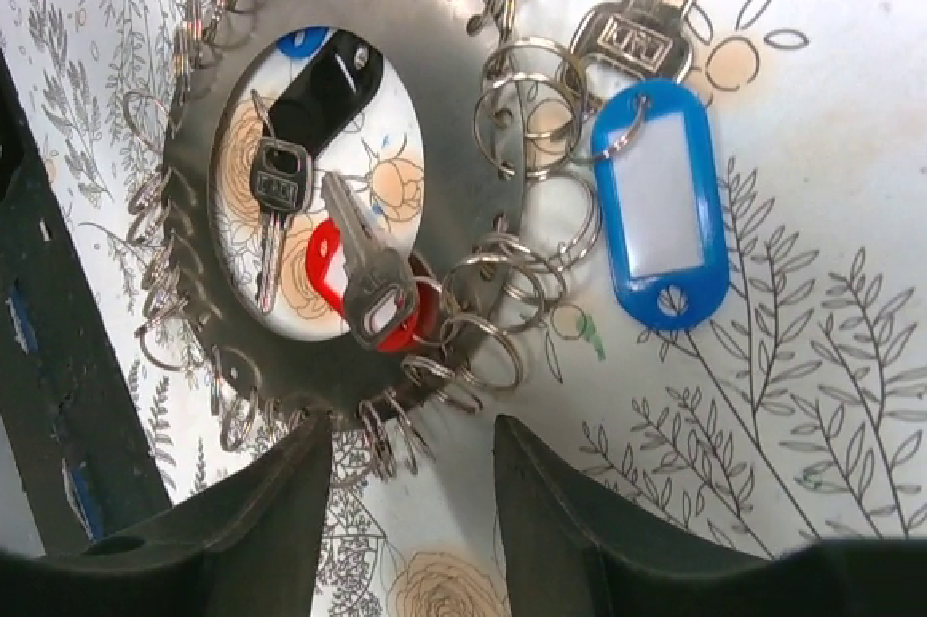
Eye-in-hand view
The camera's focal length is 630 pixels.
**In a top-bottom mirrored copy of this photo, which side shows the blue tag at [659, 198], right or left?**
Right.

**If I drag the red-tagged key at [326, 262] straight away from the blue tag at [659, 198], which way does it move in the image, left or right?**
Left.

